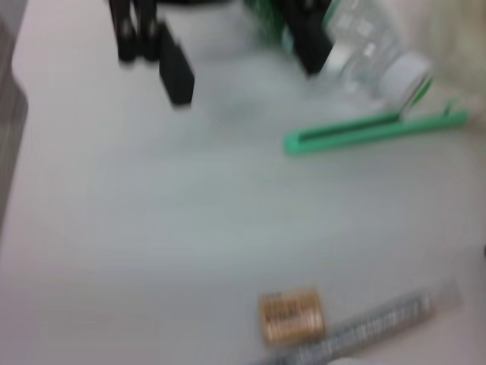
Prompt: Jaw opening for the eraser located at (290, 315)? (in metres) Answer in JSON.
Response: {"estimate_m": 0.03}

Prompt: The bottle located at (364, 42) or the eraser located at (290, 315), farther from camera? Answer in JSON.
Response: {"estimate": "bottle"}

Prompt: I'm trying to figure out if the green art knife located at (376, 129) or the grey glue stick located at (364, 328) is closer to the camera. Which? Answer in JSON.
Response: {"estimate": "grey glue stick"}

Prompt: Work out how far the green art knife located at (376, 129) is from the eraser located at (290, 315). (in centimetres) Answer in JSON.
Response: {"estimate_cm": 13}

